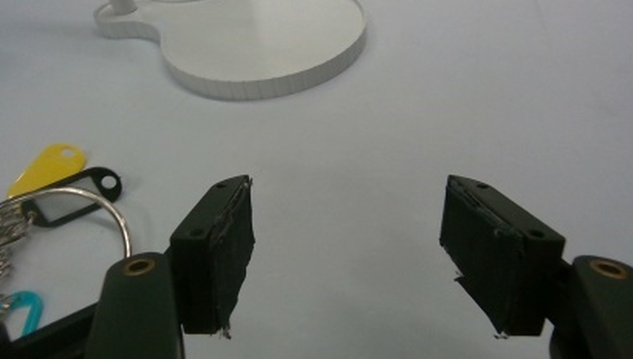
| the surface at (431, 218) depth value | 16.9 cm |
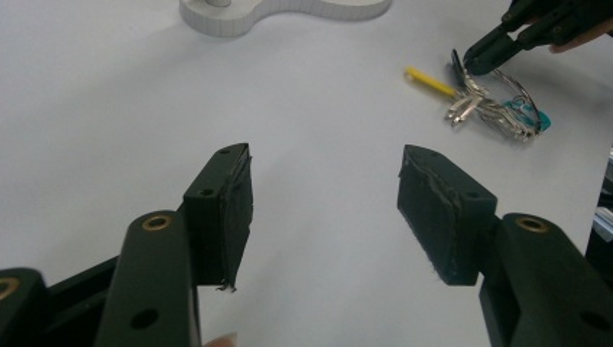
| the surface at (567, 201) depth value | 24.9 cm |
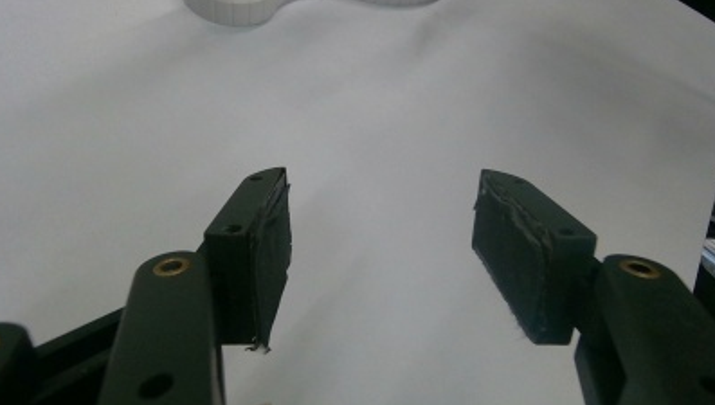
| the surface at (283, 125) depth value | 21.1 cm |
